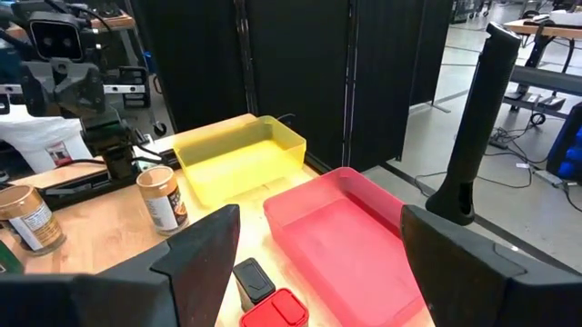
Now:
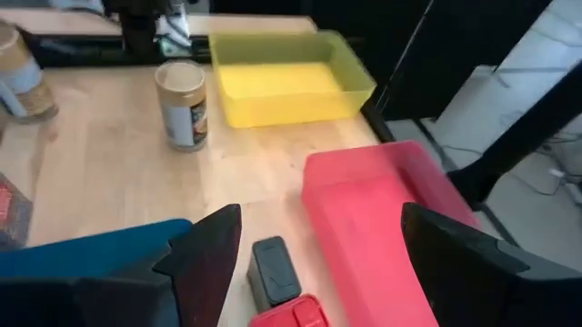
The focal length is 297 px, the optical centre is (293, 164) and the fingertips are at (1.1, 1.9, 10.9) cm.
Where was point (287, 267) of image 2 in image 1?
[261, 274]
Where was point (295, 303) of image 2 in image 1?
[272, 296]
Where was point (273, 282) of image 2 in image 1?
[251, 287]
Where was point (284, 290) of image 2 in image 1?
[261, 290]
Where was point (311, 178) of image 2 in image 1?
[272, 216]
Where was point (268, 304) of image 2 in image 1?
[251, 303]
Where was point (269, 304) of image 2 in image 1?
[252, 303]
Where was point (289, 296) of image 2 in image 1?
[267, 293]
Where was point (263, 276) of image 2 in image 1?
[243, 286]
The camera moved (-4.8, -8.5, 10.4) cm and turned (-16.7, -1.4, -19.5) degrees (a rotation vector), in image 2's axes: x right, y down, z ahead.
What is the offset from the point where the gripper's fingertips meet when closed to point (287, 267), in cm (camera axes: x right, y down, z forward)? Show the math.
Same point in image 1: (261, 274)
Lens distortion: small
Without the rotation = (261, 274) rotated by (16.7, 1.4, 19.5) degrees = (251, 170)
Parallax in y = 170 - 267 = -97 px
Pixels from centre = 170 - 164 = 6 px
Depth = (focal length * move down - pixels from centre * move ahead) / parallax = (297 * (-8.5) - 6 * 10.4) / (-97) = (-2524.5 - 62.4) / (-97) = -2586.9 / (-97) = 26.7 cm
Right of the camera = (x - centre x) * depth / focal length = (287 - 293) * 26.7 / 297 = -0.5 cm
Down from the camera = (y - centre y) * depth / focal length = (267 - 164) * 26.7 / 297 = 9.3 cm
From the fingertips = (right, down, depth) - fingertips = (-0.5, 9.3, 26.7) - (1.1, 1.9, 10.9) = (-1.6, 7.4, 15.8) cm
Between the fingers? no
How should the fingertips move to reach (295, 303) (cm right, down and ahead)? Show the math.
Same point in image 1: (272, 296)
Lens distortion: small
Without the rotation = (272, 296) rotated by (16.7, 1.4, 19.5) degrees = (255, 191)
Parallax in y = 191 - 303 = -112 px
Pixels from centre = 191 - 164 = 27 px
Depth = (focal length * move down - pixels from centre * move ahead) / parallax = (297 * (-8.5) - 27 * 10.4) / (-112) = (-2524.5 - 280.8) / (-112) = -2805.3 / (-112) = 25.0 cm
Right of the camera = (x - centre x) * depth / focal length = (295 - 293) * 25.0 / 297 = 0.2 cm
Down from the camera = (y - centre y) * depth / focal length = (303 - 164) * 25.0 / 297 = 11.7 cm
From the fingertips = (right, down, depth) - fingertips = (0.2, 11.7, 25.0) - (1.1, 1.9, 10.9) = (-0.9, 9.8, 14.1) cm
Between the fingers? no
